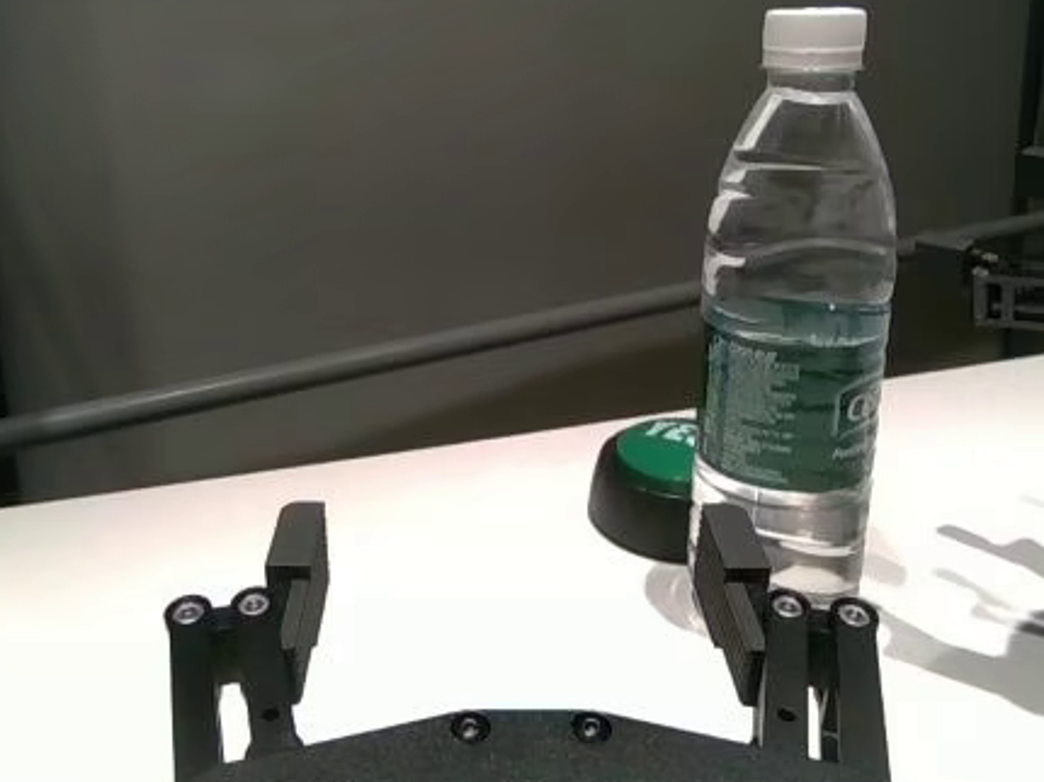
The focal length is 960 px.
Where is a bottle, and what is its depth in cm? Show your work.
Location: (802, 324)
Edge pixels: (702, 288), (890, 307)
Apparent span = √((890 − 702)² + (307 − 288)²) = 189 px
Actual span ≈ 6.0 cm
Depth = focal length × actual span / apparent span = 960 × 6.0 / 189 = 30.5 cm
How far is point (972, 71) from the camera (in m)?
1.23
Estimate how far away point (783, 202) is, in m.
0.30
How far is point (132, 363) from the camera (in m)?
0.88
